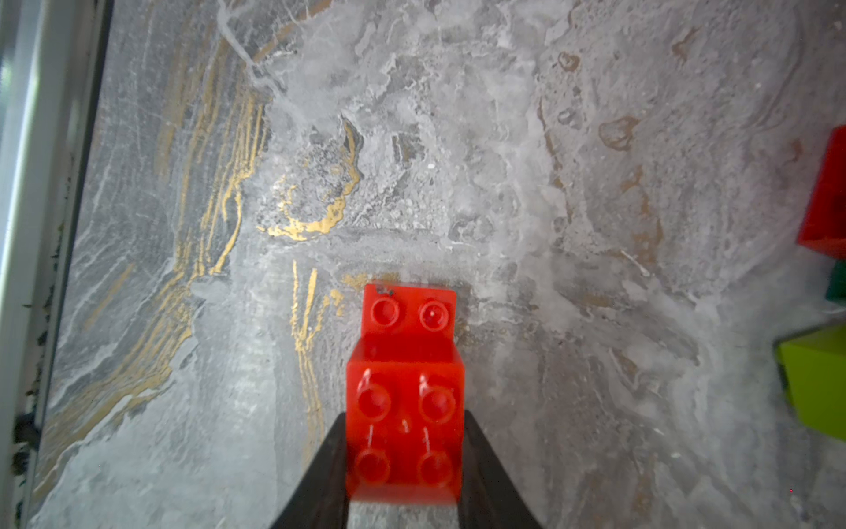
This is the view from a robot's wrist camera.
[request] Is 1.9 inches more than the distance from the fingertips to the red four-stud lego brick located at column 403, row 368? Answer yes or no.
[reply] Yes
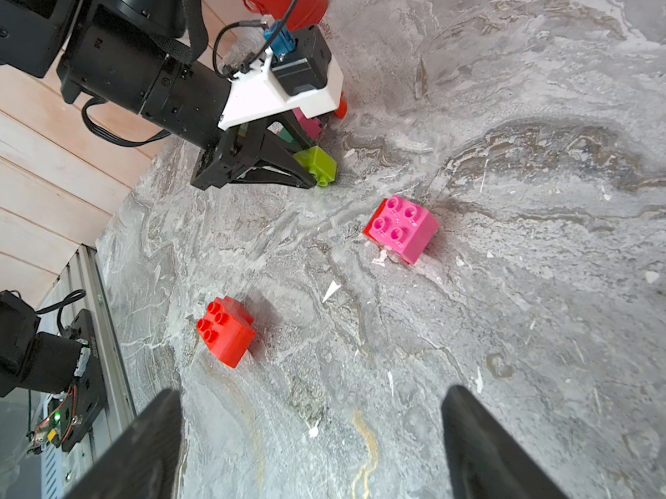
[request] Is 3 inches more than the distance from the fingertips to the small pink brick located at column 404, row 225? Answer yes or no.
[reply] No
